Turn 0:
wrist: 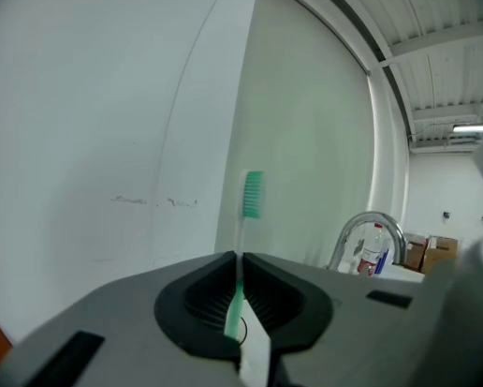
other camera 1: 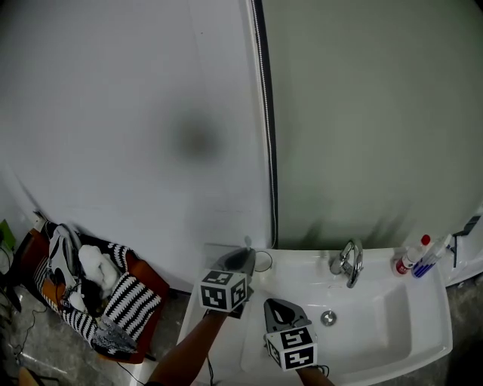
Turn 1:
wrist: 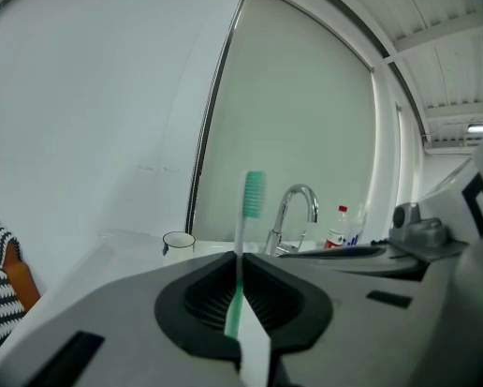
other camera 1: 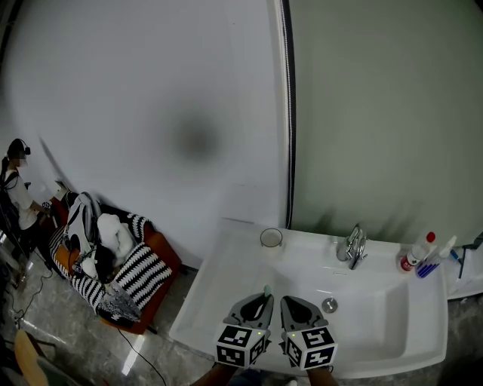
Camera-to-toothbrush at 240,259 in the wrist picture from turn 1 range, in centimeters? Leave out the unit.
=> 10.5
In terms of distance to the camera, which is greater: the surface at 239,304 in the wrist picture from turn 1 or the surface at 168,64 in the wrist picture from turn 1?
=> surface at 168,64 in the wrist picture from turn 1
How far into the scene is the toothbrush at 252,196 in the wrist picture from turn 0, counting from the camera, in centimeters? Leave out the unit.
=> 10.0
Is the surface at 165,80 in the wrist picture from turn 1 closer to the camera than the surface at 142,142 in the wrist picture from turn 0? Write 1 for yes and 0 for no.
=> 0
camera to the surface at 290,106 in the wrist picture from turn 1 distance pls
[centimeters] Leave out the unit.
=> 63.8
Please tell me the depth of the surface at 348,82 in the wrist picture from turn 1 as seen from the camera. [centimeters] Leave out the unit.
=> 81.4
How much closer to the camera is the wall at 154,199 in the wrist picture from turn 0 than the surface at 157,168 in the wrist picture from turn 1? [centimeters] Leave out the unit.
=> 16.7
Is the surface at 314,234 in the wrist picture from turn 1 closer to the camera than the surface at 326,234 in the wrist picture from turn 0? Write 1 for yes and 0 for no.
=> 0
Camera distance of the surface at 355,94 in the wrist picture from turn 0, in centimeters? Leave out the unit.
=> 80.9
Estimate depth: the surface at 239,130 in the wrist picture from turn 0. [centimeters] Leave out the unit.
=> 39.0
